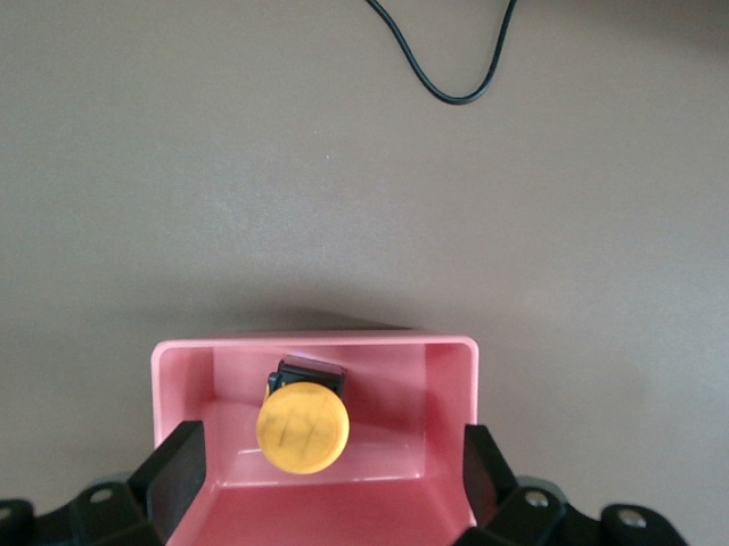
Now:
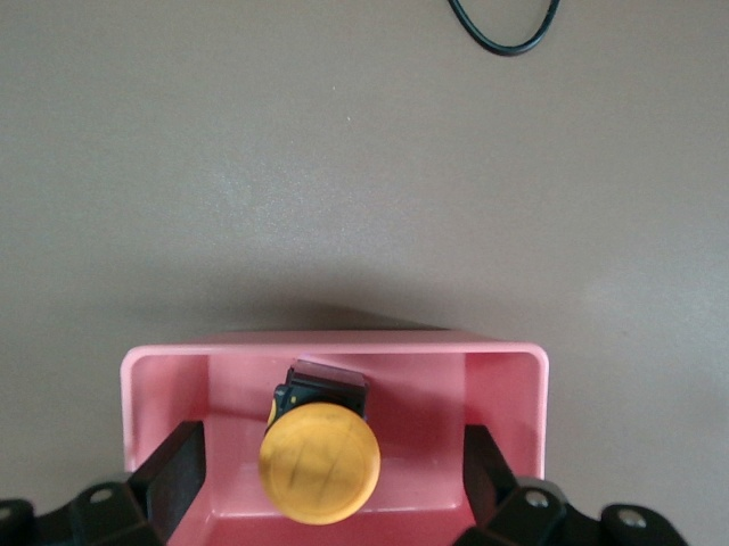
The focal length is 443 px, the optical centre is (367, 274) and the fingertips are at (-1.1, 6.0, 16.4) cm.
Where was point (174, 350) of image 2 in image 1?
[191, 344]
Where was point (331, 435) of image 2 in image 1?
[311, 405]
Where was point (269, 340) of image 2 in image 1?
[263, 336]
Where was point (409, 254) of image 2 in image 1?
[378, 267]
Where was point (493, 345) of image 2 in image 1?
[439, 338]
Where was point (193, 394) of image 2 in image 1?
[201, 381]
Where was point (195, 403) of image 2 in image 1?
[203, 389]
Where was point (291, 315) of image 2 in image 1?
[281, 318]
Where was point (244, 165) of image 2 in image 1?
[242, 195]
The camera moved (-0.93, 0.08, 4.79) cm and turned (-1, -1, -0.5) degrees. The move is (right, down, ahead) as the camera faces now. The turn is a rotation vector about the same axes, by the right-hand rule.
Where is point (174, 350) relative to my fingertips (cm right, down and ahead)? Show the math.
In image 1: (191, 344)
Lens distortion: small
Without the rotation = (191, 344) rotated by (1, 1, 0.5) degrees = (200, 334)
Shift in x = 200 - 174 = 26 px
Pixels from centre = 200 - 367 = -167 px
Depth = (focal length * move right - pixels from centre * move ahead) / shift = (443 * (-0.93) - (-167) * 4.79) / 26 = (-411.99 - (-799.93)) / 26 = 387.94 / 26 = 14.9 cm
Right of the camera = (x - centre x) * depth / focal length = (174 - 367) * 14.9 / 443 = -6.5 cm
Down from the camera = (y - centre y) * depth / focal length = (350 - 274) * 14.9 / 443 = 2.6 cm
Offset = (right, down, depth) - fingertips = (-6.5, 2.6, 14.9) - (-1.1, 6.0, 16.4) = (-5.4, -3.4, -1.5) cm
Would closing now pinch that exact spot? no
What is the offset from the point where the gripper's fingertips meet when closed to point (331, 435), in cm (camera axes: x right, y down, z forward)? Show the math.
In image 1: (311, 405)
Lens distortion: small
Without the rotation = (311, 405) rotated by (1, 1, 0.5) degrees = (318, 396)
Shift in y = 396 - 435 = -39 px
Pixels from centre = 396 - 274 = 122 px
Depth = (focal length * move down - pixels from centre * move ahead) / shift = (443 * 0.08 - 122 * 4.79) / (-39) = (35.44 - 584.38) / (-39) = -548.94 / (-39) = 14.1 cm
Right of the camera = (x - centre x) * depth / focal length = (331 - 367) * 14.1 / 443 = -1.1 cm
Down from the camera = (y - centre y) * depth / focal length = (435 - 274) * 14.1 / 443 = 5.1 cm
Offset = (right, down, depth) - fingertips = (-1.1, 5.1, 14.1) - (-1.1, 6.0, 16.4) = (0.0, -0.9, -2.3) cm
Would closing now pinch that exact spot? maybe
